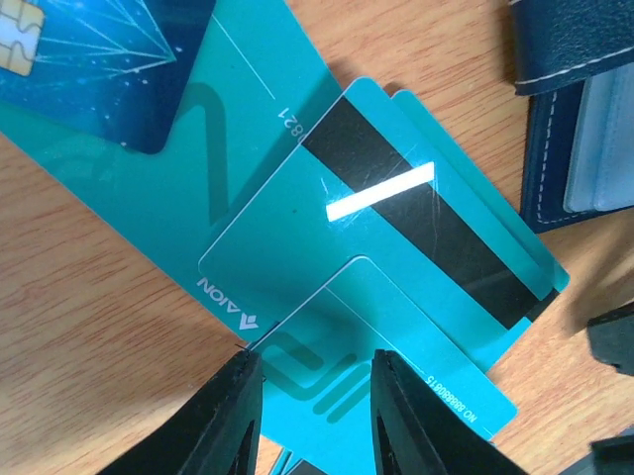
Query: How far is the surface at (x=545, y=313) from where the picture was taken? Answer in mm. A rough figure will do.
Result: 127
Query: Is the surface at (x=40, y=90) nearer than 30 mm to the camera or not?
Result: no
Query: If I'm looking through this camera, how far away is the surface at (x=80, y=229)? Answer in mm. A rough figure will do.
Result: 75
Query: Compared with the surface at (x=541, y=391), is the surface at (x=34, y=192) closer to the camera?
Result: yes
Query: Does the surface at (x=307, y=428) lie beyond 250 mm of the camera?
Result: no
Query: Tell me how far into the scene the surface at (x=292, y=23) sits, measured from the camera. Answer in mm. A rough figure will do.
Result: 73
